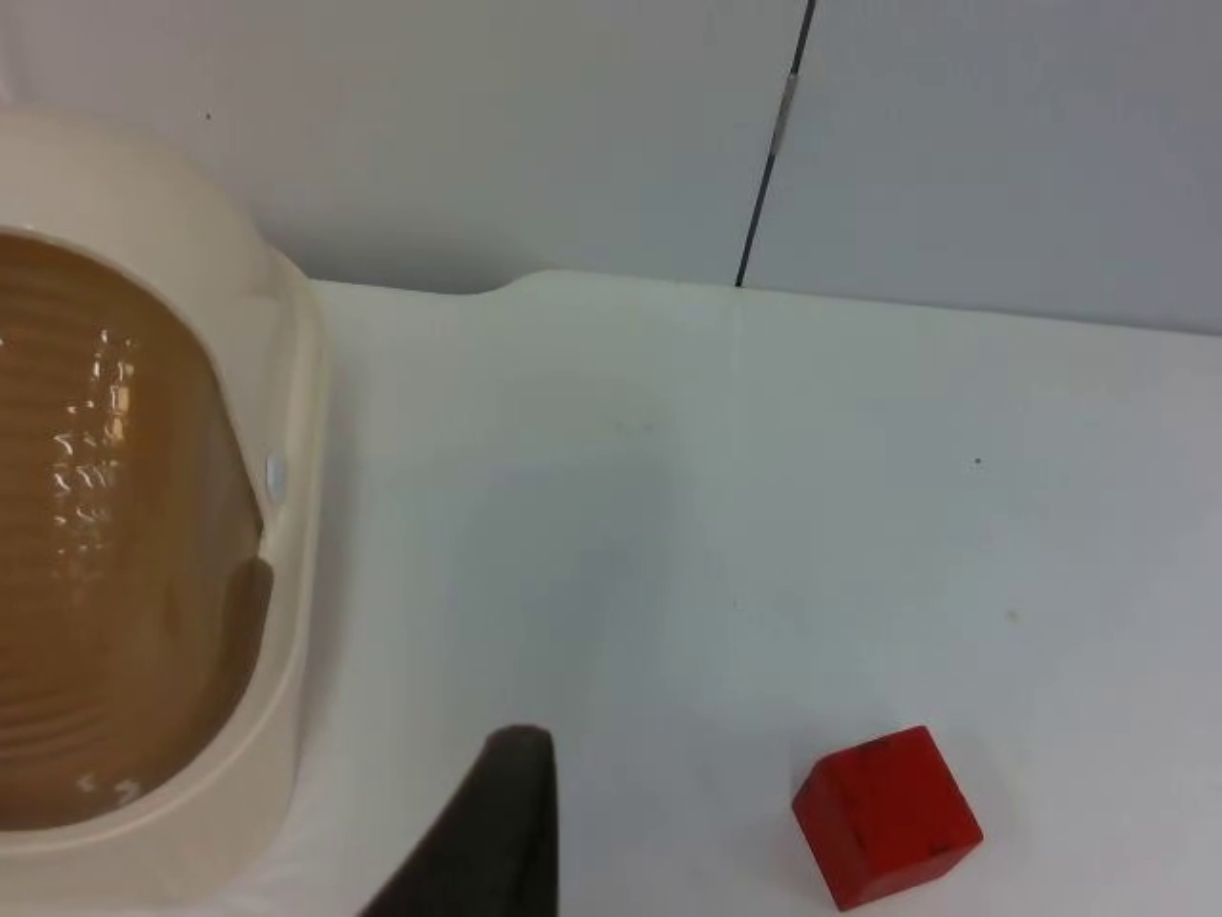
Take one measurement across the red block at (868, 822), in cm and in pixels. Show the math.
Physical size ~ 6.8 cm
Endpoints: (811, 849), (957, 782)
Apparent size = sqrt((957 - 811)**2 + (849 - 782)**2) = 161 px
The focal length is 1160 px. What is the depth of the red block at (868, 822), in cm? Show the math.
Distance from the camera = focal length * physical size / apparent size = 1160 * 6.8 / 161 = 49.0 cm
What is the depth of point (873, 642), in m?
0.560
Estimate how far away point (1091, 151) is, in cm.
60.2
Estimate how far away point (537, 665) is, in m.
0.536
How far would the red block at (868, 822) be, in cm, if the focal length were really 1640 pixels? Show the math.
Distance from the camera = focal length * physical size / apparent size = 1640 * 6.8 / 161 = 69.3 cm
